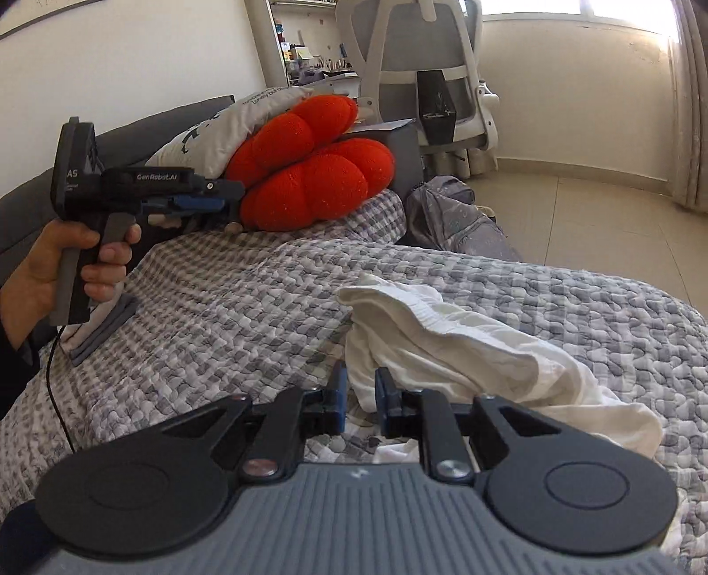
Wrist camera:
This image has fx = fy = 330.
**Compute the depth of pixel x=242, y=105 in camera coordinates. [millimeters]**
656 mm from the camera.

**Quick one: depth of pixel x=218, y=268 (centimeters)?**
The depth is 60.4 cm.

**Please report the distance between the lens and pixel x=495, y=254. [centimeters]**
Its depth is about 83.4 cm.

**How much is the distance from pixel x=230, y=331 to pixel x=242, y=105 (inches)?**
My estimate is 22.4 in.

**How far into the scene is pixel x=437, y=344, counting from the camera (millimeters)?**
Its depth is about 241 mm.

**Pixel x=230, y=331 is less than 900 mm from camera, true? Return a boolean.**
true

